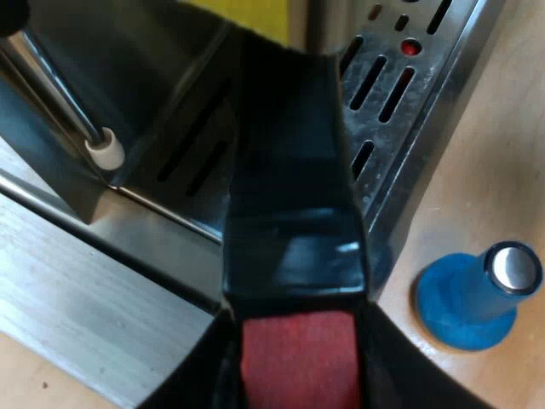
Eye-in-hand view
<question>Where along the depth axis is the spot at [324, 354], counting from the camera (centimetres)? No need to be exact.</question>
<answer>Its depth is about 8 centimetres.</answer>
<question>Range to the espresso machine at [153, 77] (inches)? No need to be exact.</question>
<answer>I'd say 9 inches.</answer>
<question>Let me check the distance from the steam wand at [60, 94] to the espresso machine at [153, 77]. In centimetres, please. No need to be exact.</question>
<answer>Straight line: 6 centimetres.</answer>
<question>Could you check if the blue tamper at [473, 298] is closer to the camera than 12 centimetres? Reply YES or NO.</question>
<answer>NO</answer>
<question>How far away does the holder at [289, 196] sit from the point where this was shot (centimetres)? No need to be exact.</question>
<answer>It's about 9 centimetres away.</answer>
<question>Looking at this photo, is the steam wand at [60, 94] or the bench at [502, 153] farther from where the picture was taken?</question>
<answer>Farther: the bench</answer>
